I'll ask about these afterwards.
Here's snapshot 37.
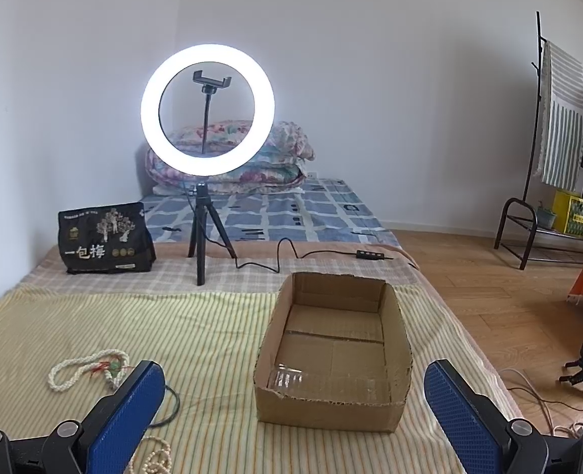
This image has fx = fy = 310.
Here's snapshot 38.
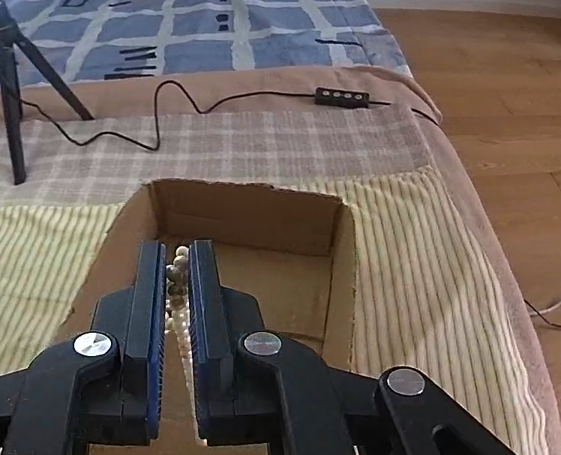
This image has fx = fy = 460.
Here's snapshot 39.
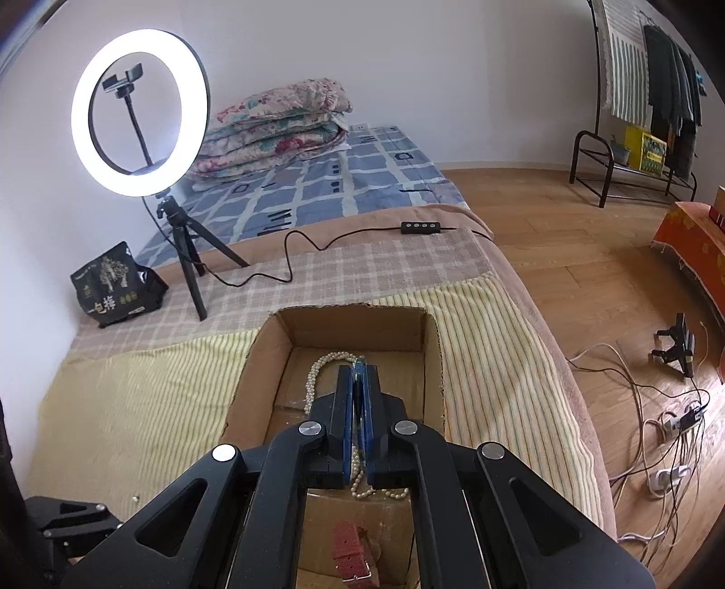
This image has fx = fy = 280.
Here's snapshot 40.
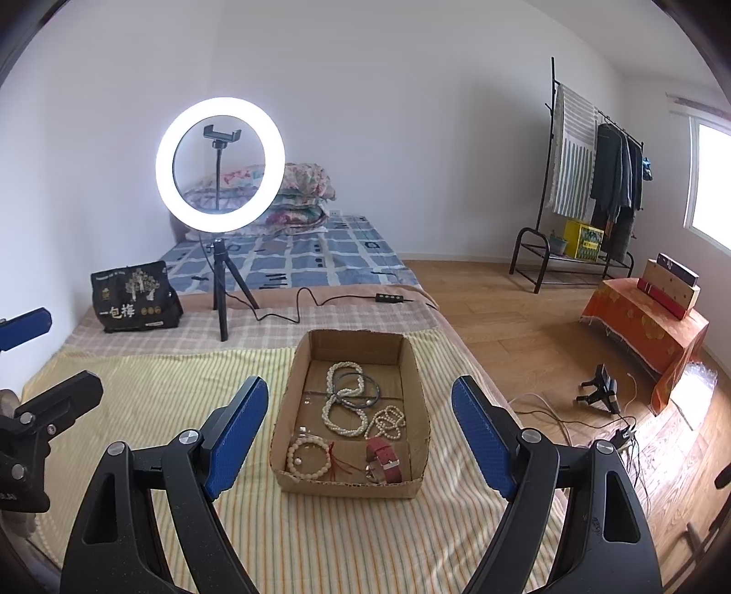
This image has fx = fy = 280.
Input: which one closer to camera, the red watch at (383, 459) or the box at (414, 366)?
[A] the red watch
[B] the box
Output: [A] the red watch
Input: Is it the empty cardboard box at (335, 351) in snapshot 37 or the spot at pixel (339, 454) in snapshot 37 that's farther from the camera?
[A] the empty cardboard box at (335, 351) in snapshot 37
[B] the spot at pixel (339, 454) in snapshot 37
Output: [A] the empty cardboard box at (335, 351) in snapshot 37
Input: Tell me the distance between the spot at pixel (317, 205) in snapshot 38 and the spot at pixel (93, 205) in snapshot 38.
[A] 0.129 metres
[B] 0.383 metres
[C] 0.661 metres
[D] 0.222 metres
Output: [D] 0.222 metres
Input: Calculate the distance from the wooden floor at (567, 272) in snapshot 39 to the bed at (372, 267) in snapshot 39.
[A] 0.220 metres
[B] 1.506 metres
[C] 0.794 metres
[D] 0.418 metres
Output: [C] 0.794 metres
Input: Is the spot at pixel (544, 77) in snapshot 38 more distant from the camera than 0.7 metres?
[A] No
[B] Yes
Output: [B] Yes
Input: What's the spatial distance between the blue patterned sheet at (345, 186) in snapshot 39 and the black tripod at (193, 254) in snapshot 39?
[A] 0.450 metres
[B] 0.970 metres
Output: [A] 0.450 metres
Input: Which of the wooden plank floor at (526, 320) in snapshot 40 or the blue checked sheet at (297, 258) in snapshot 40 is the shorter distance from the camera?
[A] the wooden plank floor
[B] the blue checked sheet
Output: [B] the blue checked sheet
